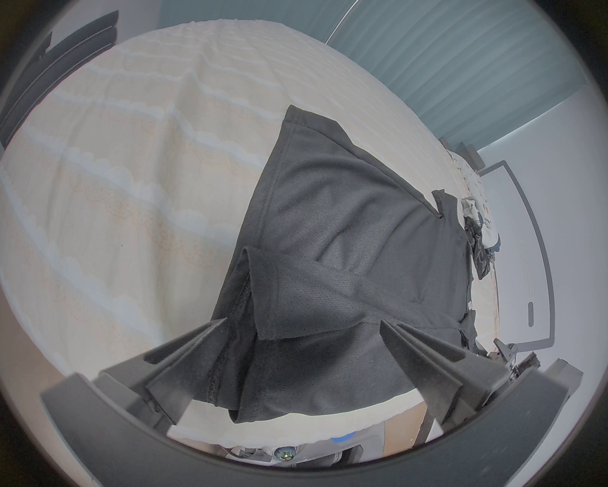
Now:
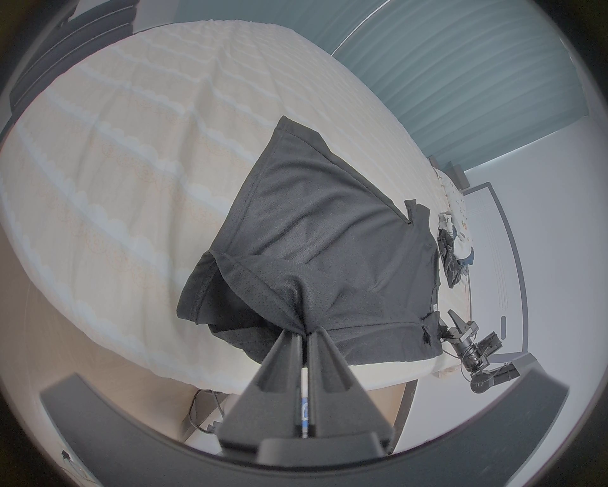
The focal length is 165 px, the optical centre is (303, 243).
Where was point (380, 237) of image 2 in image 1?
[418, 241]
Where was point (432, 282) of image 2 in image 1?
[466, 279]
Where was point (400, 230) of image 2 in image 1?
[434, 227]
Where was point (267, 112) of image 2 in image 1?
[270, 103]
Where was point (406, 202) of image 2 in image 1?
[433, 193]
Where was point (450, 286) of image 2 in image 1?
[480, 278]
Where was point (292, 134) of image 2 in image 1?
[305, 126]
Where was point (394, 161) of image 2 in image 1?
[414, 148]
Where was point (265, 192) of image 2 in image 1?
[283, 208]
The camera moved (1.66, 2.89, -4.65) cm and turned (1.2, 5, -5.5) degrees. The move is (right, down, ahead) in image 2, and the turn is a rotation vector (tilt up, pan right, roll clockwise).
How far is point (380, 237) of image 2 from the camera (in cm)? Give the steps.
Match in image 1: (418, 241)
Lens distortion: too large to triangulate
Estimated depth ≈ 28.4 cm
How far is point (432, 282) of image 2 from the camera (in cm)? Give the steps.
Match in image 1: (466, 279)
Lens distortion: too large to triangulate
Estimated depth ≈ 40.7 cm
